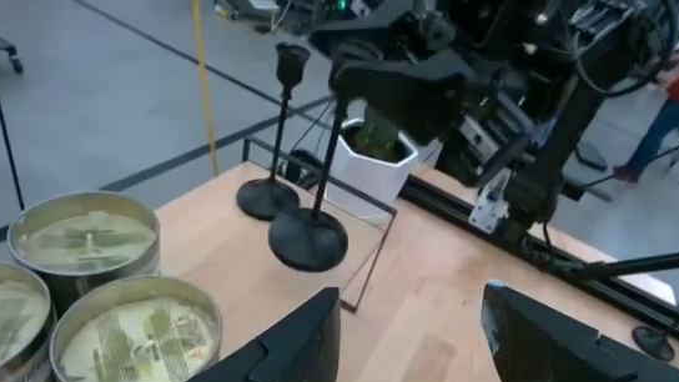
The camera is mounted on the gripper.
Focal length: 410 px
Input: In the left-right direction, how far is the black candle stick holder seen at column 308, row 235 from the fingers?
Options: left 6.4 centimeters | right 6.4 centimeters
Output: left 6.4 centimeters
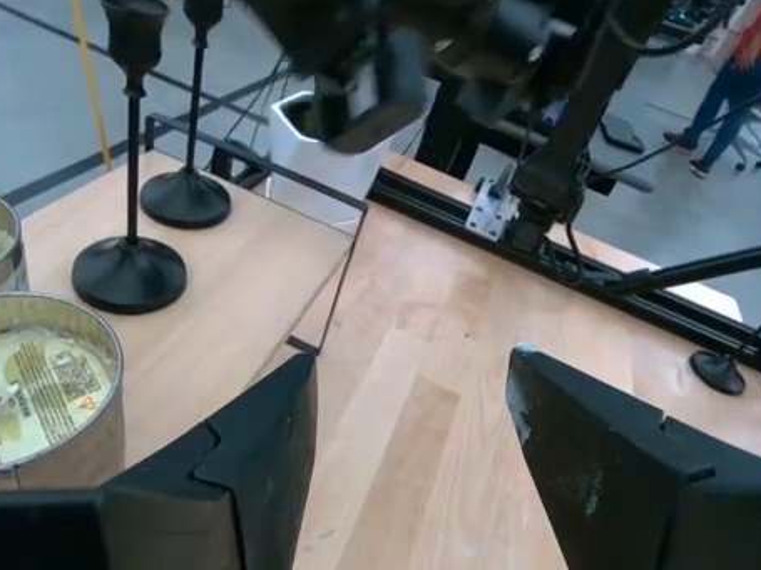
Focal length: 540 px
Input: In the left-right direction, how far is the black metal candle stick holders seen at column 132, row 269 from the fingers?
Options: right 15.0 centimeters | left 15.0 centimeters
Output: left 15.0 centimeters
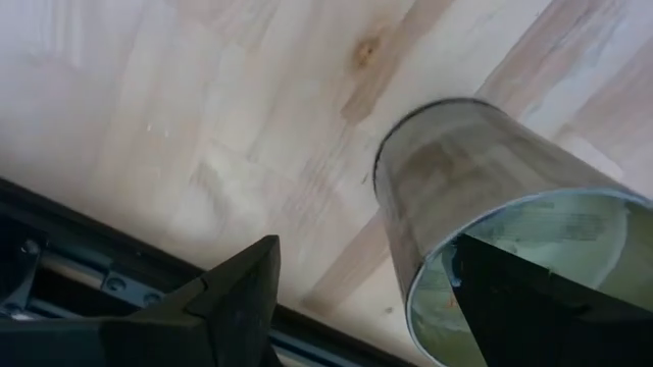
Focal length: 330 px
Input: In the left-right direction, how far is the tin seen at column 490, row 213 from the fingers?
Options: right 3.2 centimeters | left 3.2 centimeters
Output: right 3.2 centimeters
